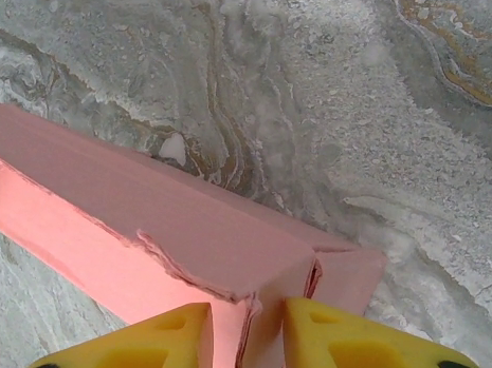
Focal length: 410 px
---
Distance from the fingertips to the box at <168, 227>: three centimetres.
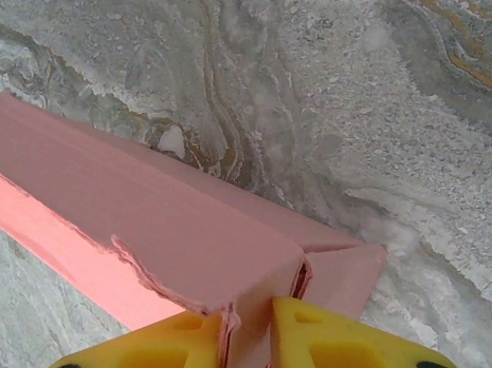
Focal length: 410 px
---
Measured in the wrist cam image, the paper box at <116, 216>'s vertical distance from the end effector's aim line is two centimetres up.
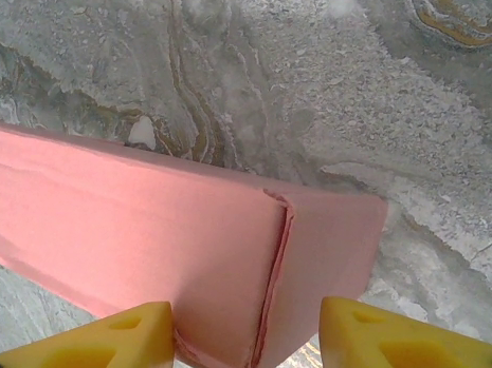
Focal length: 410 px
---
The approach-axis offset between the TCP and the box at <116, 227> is two centimetres.
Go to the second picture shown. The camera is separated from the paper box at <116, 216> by nine centimetres.
